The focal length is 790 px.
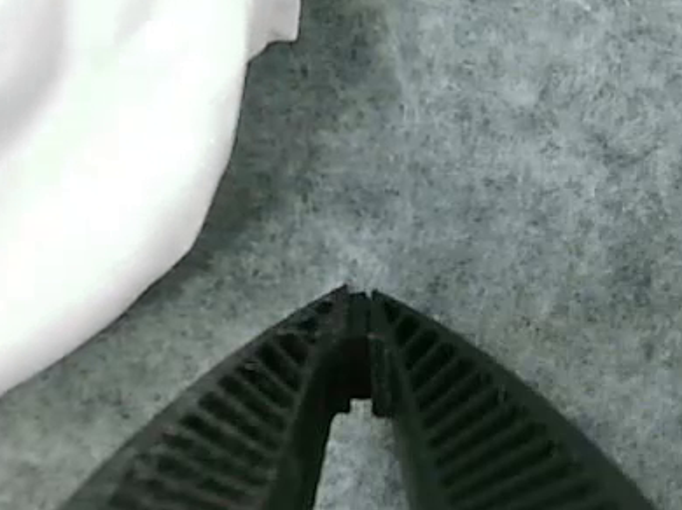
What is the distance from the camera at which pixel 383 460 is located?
0.138 meters

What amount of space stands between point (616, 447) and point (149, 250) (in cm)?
8.3

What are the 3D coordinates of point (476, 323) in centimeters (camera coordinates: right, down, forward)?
(2.3, 1.2, 13.6)

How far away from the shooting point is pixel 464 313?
13.6 centimetres

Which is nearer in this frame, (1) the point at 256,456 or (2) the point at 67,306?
(1) the point at 256,456

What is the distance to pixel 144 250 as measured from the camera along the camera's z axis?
115 mm

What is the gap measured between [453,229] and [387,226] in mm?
12

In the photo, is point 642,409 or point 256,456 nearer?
point 256,456

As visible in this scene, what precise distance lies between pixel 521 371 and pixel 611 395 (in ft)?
0.052

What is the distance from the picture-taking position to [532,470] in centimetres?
9.0

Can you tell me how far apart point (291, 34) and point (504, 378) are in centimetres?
6.9

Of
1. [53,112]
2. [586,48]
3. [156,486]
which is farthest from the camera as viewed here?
[586,48]

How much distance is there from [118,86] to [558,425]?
0.074 m

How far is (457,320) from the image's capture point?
0.137 meters

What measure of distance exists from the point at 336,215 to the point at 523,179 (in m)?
0.033

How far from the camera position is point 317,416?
0.110 m

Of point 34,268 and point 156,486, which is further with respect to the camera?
point 34,268

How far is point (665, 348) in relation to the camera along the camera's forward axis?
0.436 feet

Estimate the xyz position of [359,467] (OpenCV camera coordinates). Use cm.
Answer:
(0.3, 3.6, 13.9)

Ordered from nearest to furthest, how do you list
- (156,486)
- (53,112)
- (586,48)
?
1. (156,486)
2. (53,112)
3. (586,48)

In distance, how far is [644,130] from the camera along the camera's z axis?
0.132m

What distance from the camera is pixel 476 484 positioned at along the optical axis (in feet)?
0.293

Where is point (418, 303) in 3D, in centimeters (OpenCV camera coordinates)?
(1.3, 0.8, 13.8)
